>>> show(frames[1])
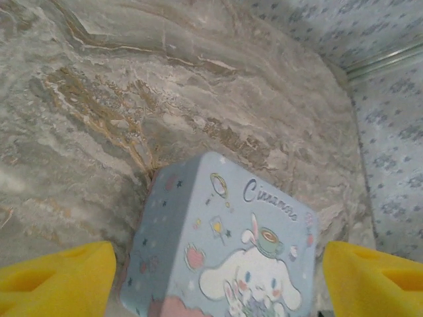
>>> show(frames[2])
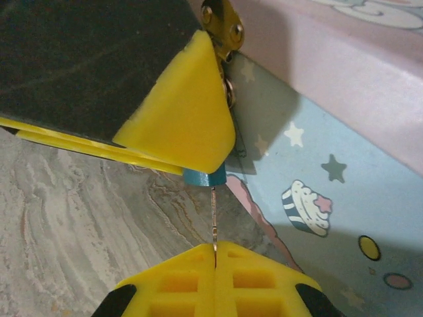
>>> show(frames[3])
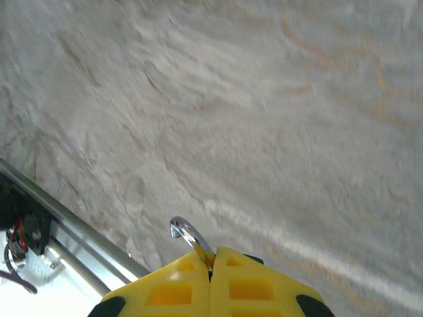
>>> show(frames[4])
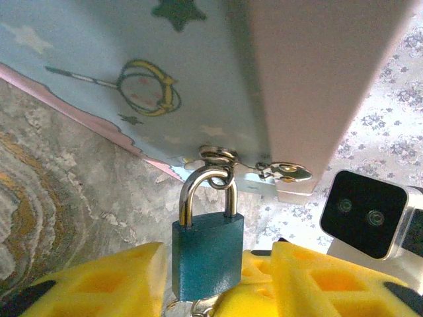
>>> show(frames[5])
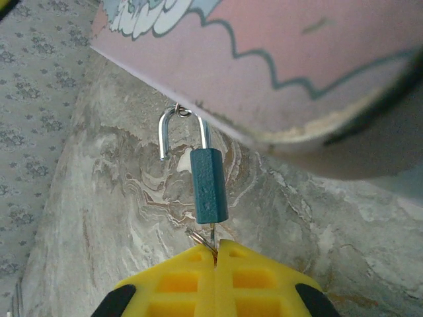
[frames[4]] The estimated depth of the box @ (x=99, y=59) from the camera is 4.8 centimetres.
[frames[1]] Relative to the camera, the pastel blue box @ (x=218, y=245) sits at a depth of 19.0 centimetres.
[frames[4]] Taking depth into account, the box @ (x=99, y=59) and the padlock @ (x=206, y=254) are 7.1 centimetres apart.
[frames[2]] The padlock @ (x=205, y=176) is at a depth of 9.2 centimetres.
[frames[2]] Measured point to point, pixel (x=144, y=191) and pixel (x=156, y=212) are 1.7 centimetres apart.
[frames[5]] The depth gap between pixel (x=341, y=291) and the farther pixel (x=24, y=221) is 51.2 centimetres.
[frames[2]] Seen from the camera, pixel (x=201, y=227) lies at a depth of 14.8 centimetres.
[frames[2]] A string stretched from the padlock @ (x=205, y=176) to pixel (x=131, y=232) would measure 8.2 centimetres.
